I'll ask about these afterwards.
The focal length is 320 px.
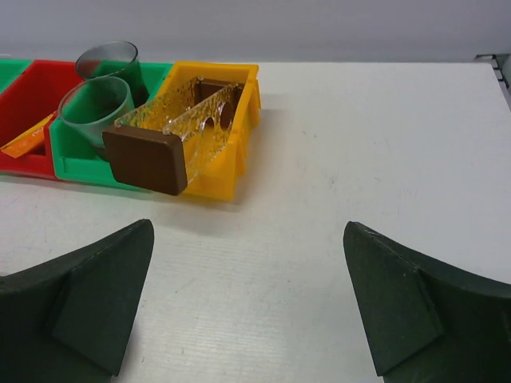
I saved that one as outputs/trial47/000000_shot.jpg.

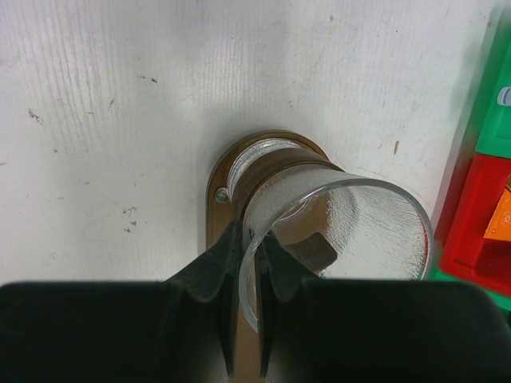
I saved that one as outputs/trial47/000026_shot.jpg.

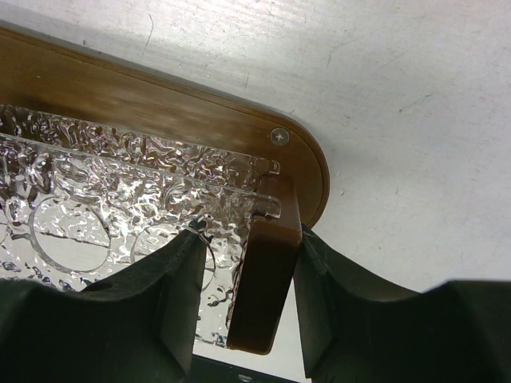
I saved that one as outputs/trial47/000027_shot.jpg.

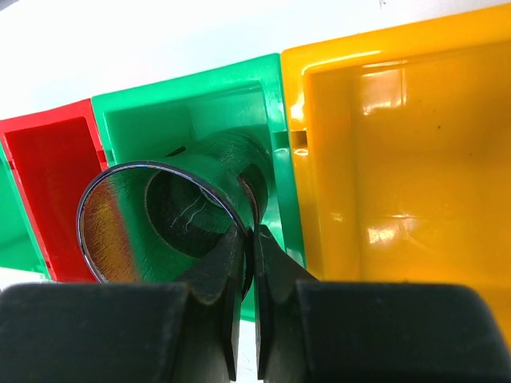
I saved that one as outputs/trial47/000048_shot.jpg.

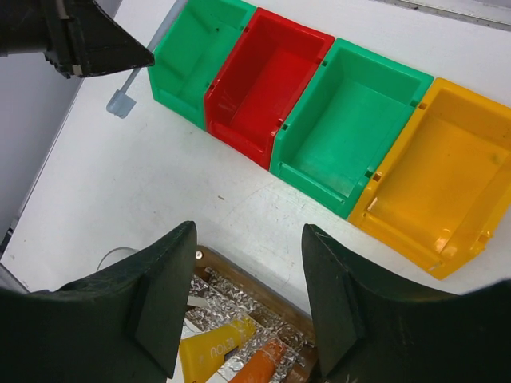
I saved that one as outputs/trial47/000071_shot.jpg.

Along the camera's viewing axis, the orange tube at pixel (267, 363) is 0.321 m out.
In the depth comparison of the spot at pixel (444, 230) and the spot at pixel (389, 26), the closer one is the spot at pixel (444, 230).
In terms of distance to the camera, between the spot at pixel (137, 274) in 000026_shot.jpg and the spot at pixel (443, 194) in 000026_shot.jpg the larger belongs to the spot at pixel (443, 194) in 000026_shot.jpg.
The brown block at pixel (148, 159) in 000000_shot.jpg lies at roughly 0.292 m from the camera.
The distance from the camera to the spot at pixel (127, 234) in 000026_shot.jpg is 0.245 m.
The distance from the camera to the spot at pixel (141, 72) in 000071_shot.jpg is 0.576 m.
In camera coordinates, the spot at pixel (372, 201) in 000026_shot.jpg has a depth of 0.154 m.
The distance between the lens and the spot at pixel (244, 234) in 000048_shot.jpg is 0.128 m.
